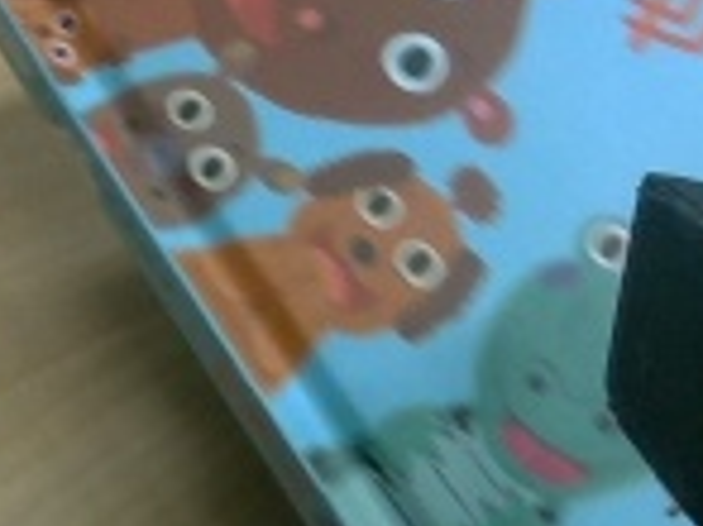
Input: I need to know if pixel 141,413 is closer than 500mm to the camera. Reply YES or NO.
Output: YES
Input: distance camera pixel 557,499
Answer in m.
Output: Pixel 557,499 sits about 0.145m away.
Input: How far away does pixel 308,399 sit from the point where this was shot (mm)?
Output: Roughly 147mm from the viewpoint.
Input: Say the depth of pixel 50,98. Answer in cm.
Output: That's 15.5cm.
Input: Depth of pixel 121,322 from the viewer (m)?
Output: It's roughly 0.219m from the lens.
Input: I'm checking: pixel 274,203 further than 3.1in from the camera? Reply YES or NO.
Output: YES
